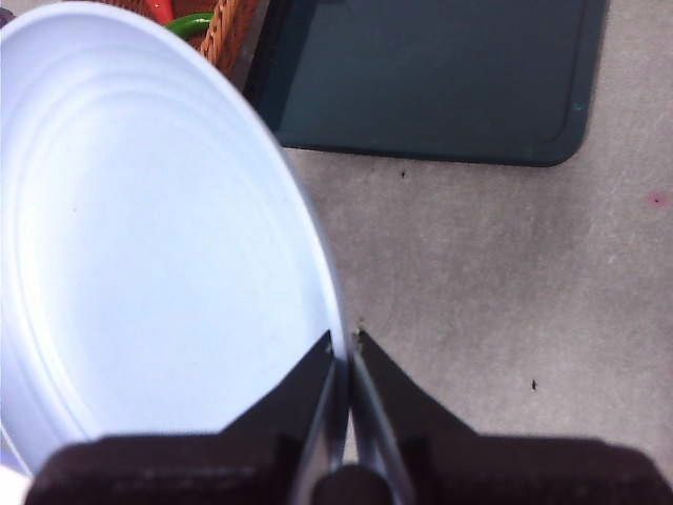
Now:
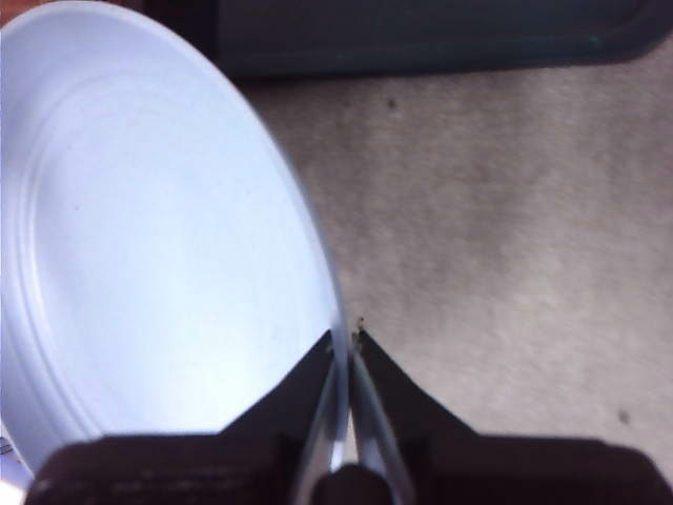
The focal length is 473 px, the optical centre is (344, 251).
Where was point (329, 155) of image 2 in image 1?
[356, 200]
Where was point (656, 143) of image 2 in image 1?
[561, 214]
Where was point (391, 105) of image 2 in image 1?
[403, 174]
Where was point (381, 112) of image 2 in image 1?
[395, 177]
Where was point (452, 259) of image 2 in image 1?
[431, 274]
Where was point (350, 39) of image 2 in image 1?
[382, 132]
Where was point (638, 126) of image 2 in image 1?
[551, 203]
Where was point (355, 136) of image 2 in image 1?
[376, 190]
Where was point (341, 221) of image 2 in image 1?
[357, 244]
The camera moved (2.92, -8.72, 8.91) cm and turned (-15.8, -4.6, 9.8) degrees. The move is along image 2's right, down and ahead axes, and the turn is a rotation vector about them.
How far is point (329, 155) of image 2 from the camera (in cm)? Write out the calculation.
Same point in image 1: (356, 200)
Lens distortion: small
With the camera's turn undone = (356, 200) rotated by (15.8, 4.6, -9.8) degrees = (375, 55)
Parallax in y = 55 - 155 = -100 px
Pixels from centre = 55 - 251 = -196 px
Depth = (focal length * move down - pixels from centre * move ahead) / parallax = (473 * (-8.72) - (-196) * 8.91) / (-100) = (-4124.56 - (-1746.36)) / (-100) = -2378.2 / (-100) = 23.8 cm
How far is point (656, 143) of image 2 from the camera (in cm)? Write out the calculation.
Same point in image 1: (561, 214)
Lens distortion: small
With the camera's turn undone = (561, 214) rotated by (15.8, 4.6, -9.8) degrees = (605, 26)
Parallax in y = 26 - 143 = -117 px
Pixels from centre = 26 - 251 = -225 px
Depth = (focal length * move down - pixels from centre * move ahead) / parallax = (473 * (-8.72) - (-225) * 8.91) / (-117) = (-4124.56 - (-2004.75)) / (-117) = -2119.81 / (-117) = 18.1 cm
